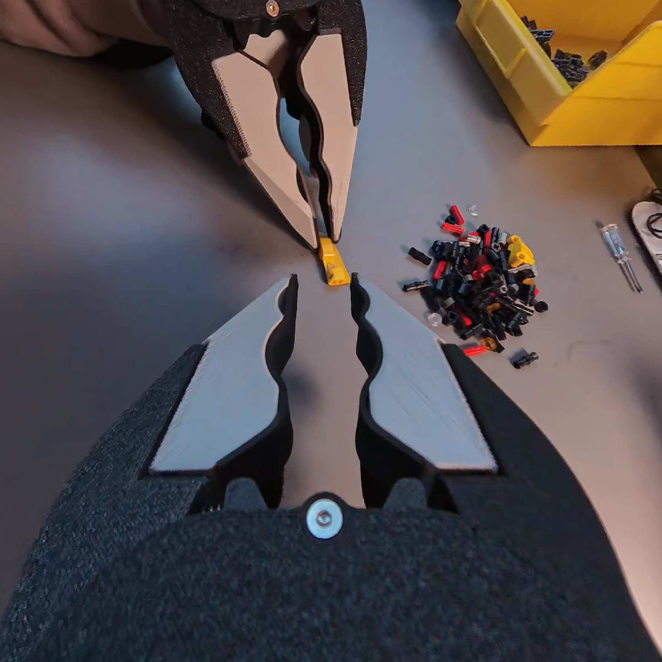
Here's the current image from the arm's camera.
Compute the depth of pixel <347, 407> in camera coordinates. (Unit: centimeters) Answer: Somewhere near 17cm.
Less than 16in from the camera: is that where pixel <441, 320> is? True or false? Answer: true
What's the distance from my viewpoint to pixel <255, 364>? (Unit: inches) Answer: That's 3in.
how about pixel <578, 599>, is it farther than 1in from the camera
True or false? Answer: true
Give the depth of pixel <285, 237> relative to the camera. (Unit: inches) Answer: It's about 8in away.
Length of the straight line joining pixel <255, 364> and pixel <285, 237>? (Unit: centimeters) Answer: Looks like 13cm.
